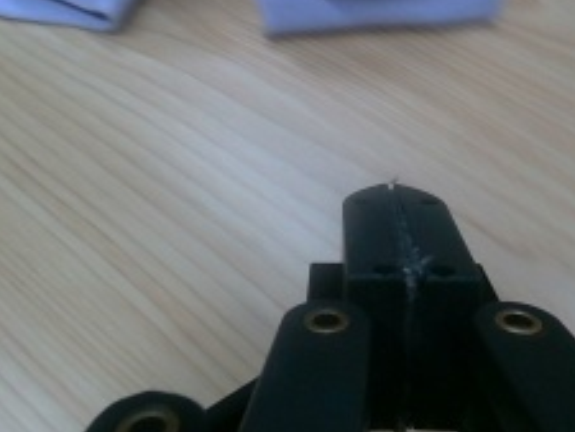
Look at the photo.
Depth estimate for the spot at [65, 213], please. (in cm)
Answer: Measured from the camera, the spot at [65, 213] is 16.2 centimeters away.
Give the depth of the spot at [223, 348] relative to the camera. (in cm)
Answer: The spot at [223, 348] is at a depth of 14.2 centimeters.
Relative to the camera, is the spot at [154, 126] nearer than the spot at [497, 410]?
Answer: nope
